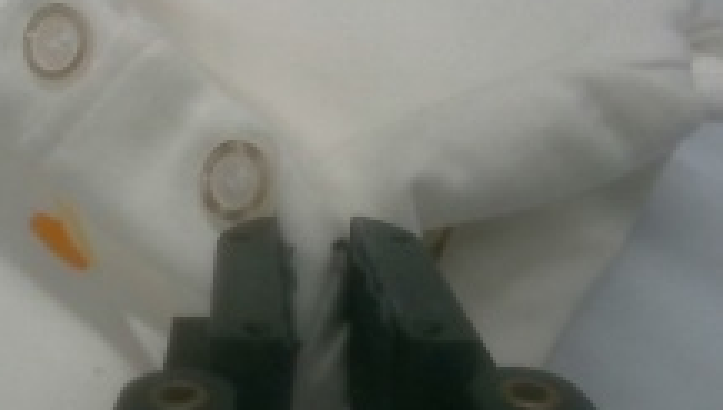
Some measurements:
| the pale button at [234, 181] depth | 11.7 cm |
| depth to the spot at pixel [44, 258] | 14.7 cm |
| distance the spot at pixel [8, 285] to the pale button at [234, 181] | 6.2 cm |
| depth reading for the spot at pixel [618, 265] | 15.1 cm |
